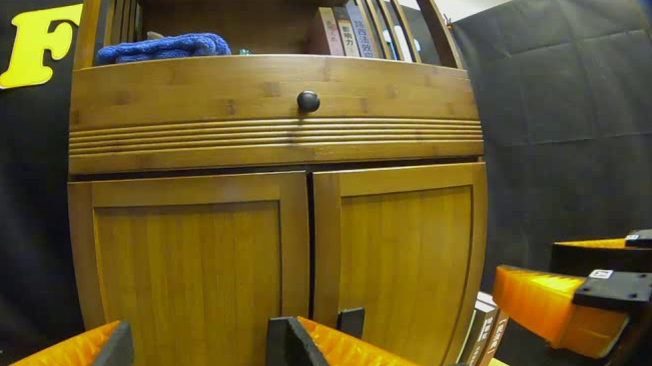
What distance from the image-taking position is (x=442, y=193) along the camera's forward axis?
444mm

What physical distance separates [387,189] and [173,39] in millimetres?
367

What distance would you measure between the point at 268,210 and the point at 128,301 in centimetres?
21.3

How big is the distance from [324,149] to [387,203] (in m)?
0.116

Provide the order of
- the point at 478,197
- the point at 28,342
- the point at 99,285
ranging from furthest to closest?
the point at 28,342 → the point at 478,197 → the point at 99,285

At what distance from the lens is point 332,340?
0.129m

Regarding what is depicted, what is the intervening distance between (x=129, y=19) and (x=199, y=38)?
1.148 feet

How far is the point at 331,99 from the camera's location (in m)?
0.382

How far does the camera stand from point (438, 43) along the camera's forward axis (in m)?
0.499

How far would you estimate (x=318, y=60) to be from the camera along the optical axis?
382mm

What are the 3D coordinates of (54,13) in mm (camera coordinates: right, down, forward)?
(-768, -626, 586)

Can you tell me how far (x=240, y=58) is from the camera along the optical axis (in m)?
0.352

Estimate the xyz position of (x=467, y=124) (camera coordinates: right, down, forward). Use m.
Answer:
(0.223, -0.093, 0.449)

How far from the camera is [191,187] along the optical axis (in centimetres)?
32.9

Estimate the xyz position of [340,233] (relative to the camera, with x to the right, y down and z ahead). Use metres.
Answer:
(0.019, 0.069, 0.389)

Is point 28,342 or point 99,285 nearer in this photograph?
point 99,285

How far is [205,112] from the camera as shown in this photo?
1.096 feet

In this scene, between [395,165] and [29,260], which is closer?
[395,165]

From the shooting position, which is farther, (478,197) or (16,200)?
(16,200)

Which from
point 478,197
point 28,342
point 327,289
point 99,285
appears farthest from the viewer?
point 28,342

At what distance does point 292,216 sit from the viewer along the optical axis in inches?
14.65

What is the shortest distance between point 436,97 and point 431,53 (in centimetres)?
95.8

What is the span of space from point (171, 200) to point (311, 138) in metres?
0.180
